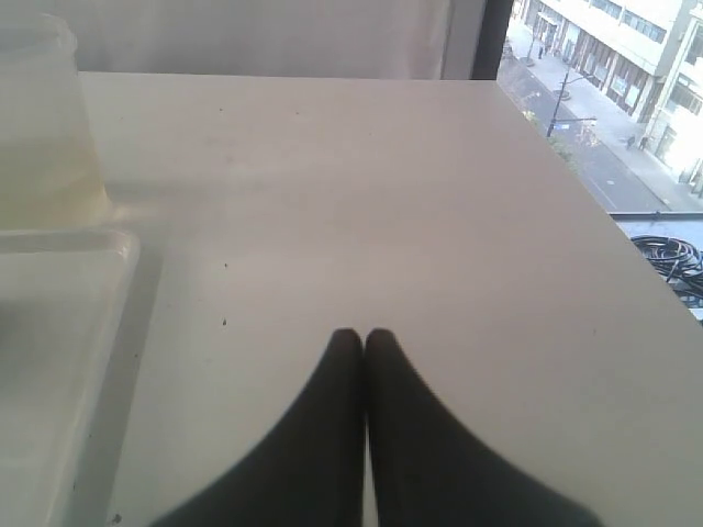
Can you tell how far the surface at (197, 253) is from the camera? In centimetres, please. 42.3 centimetres
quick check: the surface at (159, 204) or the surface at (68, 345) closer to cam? The surface at (68, 345)
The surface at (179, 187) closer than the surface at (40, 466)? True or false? False
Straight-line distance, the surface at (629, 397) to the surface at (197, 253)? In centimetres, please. 31.7 centimetres
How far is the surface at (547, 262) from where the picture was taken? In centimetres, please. 45.1 centimetres
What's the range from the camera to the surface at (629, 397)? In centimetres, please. 34.0 centimetres
